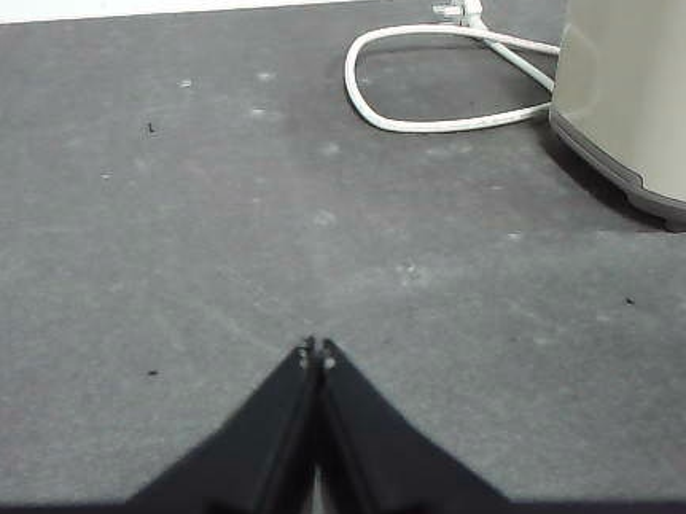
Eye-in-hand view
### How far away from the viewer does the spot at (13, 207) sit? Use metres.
0.411 m.

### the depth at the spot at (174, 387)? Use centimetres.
29.8 cm.

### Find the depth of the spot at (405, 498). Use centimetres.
8.0 cm.

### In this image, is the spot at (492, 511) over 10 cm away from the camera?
Nope.

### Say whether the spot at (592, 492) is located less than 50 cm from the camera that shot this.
Yep.

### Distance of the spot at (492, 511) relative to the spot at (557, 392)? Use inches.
10.0 in.

